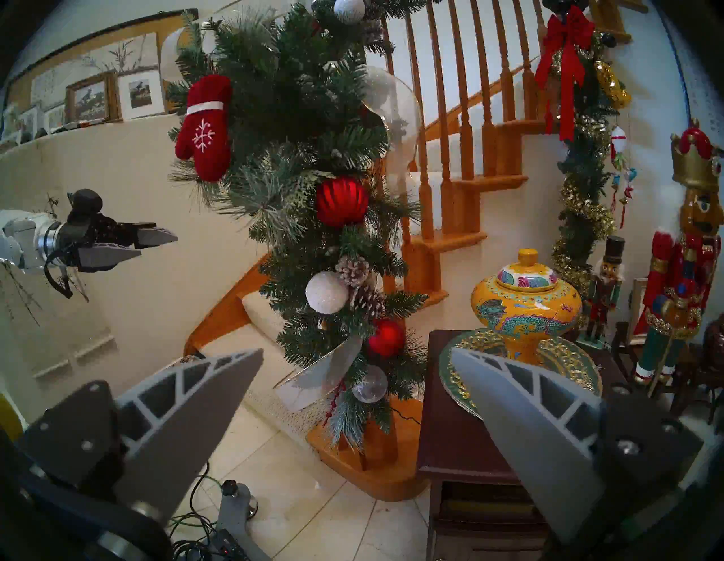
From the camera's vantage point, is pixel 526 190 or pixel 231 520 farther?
pixel 526 190

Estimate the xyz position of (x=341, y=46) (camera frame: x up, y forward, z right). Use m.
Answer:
(0.503, 0.535, -0.034)

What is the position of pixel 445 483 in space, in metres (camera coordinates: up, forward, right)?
(-0.290, 0.351, 0.125)

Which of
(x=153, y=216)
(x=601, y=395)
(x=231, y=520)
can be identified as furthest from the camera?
(x=153, y=216)

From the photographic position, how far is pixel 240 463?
1.044 m

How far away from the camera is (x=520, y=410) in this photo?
68 millimetres

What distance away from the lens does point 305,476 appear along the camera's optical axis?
3.190ft

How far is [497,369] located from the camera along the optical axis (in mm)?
80

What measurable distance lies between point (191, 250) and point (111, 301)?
0.511 meters

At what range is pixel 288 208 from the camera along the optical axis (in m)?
0.317

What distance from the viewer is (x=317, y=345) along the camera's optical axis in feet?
1.617

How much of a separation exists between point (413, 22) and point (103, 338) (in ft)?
6.351

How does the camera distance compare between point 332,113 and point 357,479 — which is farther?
point 357,479

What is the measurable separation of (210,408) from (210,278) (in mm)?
1827

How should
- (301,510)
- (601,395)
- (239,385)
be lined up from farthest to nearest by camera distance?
(301,510), (601,395), (239,385)

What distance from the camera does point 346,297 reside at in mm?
430

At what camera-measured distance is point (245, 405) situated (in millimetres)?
1367

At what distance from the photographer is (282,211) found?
0.317m

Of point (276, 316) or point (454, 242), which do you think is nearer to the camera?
point (454, 242)

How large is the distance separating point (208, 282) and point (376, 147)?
163.7cm

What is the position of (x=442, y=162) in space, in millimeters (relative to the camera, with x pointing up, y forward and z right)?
(417, 958, 307)

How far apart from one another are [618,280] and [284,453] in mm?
1247

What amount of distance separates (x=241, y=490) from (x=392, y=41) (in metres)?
1.577
